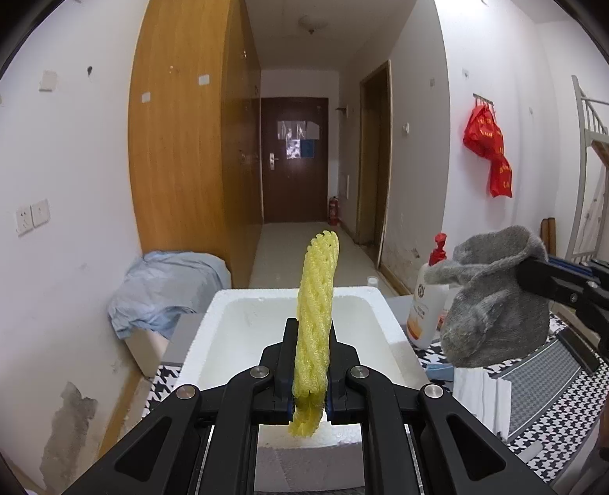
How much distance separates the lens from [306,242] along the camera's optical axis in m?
3.022

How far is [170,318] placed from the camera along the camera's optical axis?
0.881m

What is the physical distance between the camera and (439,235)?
1.035 ft

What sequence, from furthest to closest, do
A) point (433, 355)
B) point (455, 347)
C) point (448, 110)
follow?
point (448, 110)
point (433, 355)
point (455, 347)

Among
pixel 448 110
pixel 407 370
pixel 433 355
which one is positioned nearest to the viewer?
pixel 407 370

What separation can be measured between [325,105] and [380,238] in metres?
2.372

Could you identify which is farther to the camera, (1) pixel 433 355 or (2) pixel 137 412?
(2) pixel 137 412

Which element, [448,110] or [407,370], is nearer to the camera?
[407,370]

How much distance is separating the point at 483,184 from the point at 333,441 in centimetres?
168.0

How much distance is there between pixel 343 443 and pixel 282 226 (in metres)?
3.626

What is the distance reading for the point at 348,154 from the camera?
3.073m

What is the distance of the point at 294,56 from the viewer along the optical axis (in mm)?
2555

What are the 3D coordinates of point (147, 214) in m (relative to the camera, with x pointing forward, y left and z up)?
(1.190, 0.920, 0.210)

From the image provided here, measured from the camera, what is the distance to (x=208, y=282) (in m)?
1.107

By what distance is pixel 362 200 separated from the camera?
2751 millimetres

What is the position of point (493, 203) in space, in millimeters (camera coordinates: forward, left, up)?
(1263, -1300, 331)

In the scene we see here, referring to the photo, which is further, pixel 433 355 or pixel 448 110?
pixel 448 110

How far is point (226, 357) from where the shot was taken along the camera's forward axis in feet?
0.662

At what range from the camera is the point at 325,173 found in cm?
367.8

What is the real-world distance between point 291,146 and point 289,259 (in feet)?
6.307

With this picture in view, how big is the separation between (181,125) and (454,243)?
1.760 m

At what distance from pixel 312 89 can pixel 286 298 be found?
12.728 ft

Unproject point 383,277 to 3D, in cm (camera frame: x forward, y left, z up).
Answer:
(214.3, -73.2, -27.3)
